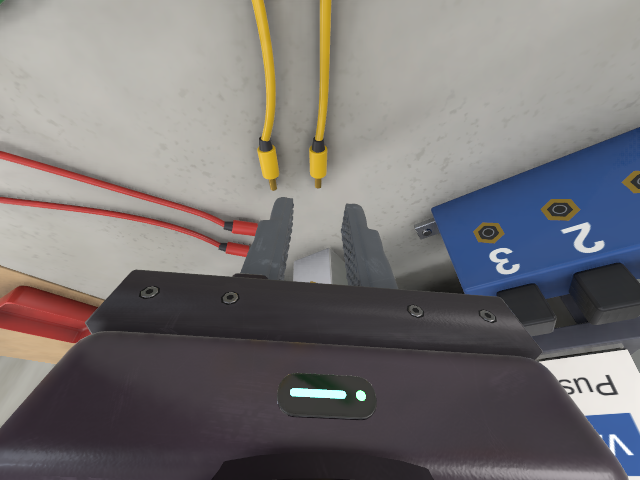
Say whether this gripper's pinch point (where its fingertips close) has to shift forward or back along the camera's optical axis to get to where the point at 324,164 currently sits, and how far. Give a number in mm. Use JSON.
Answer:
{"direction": "forward", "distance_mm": 46}

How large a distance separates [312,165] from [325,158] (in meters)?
0.012

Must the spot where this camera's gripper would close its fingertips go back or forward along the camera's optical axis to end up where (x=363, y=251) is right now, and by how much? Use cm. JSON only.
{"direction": "back", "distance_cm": 4.6}

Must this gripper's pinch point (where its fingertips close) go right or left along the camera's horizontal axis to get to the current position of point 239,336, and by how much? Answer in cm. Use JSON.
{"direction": "left", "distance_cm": 1.8}

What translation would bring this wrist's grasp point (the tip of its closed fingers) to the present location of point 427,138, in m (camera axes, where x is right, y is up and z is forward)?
(0.086, 0.064, 0.045)

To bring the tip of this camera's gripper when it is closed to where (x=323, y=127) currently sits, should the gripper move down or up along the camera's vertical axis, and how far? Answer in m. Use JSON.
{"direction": "up", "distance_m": 0.065}

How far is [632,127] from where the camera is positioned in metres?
0.207

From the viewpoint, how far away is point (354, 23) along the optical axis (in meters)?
0.150

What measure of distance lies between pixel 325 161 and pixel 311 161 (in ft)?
0.036

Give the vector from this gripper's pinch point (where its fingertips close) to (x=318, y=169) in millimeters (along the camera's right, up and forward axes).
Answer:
(0, 41, 47)

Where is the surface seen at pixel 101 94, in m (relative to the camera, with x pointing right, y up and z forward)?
(-0.144, 0.096, 0.175)

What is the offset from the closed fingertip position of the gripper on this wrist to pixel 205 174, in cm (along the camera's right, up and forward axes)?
(-9.7, 4.1, 6.5)

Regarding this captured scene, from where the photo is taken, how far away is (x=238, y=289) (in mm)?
73

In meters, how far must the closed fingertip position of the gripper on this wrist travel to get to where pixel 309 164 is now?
0.078

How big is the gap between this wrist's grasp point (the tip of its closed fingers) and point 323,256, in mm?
154

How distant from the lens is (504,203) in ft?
0.755

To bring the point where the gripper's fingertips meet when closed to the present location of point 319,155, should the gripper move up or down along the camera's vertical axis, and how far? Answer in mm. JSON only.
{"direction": "up", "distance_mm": 48}

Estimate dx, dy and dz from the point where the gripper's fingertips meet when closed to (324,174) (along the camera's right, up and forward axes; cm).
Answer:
(0.5, 3.8, 5.4)

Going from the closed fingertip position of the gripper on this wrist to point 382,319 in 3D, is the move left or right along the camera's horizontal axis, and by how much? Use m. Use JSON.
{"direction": "right", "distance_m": 0.018}

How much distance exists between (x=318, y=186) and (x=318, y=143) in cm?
4.4
